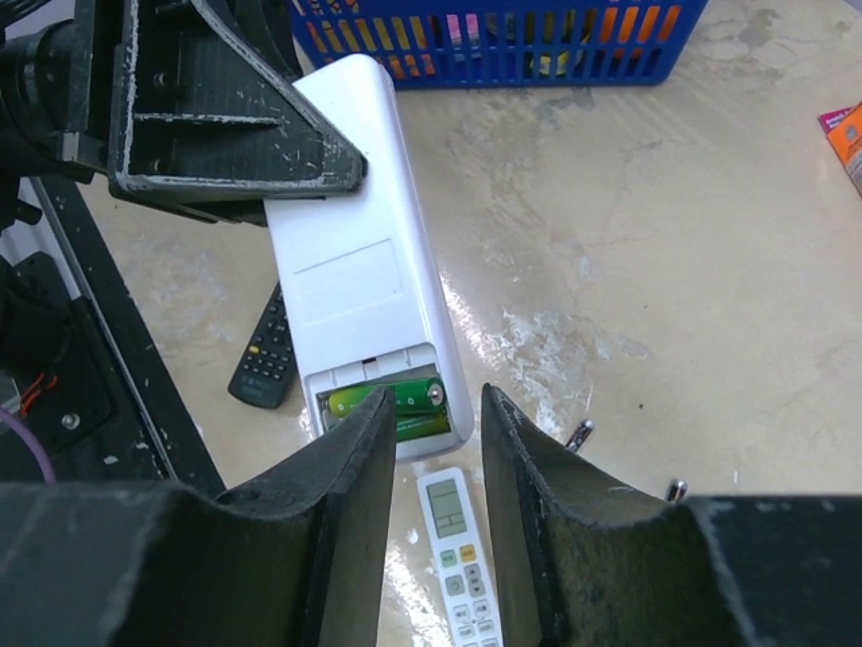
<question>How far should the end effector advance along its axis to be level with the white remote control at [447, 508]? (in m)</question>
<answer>0.063</answer>
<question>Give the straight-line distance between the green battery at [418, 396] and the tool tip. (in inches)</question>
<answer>0.4</answer>
